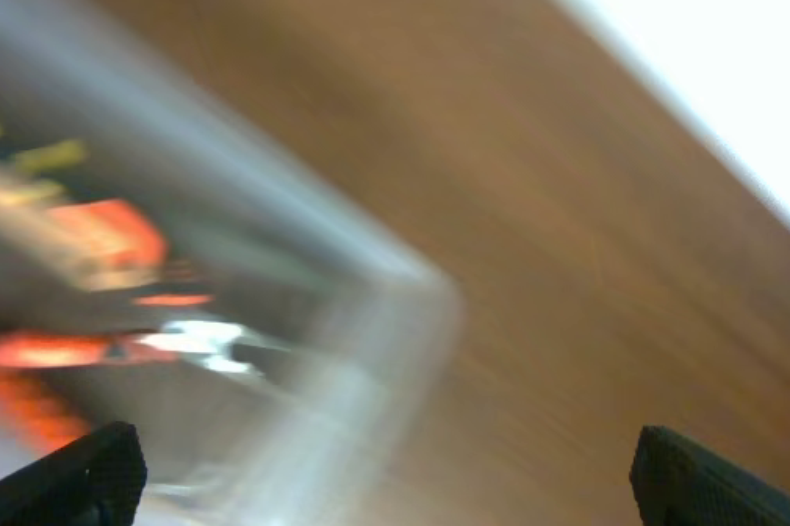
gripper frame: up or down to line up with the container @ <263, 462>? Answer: The gripper should go down.
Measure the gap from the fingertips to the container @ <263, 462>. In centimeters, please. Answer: That's about 21.1 centimeters.
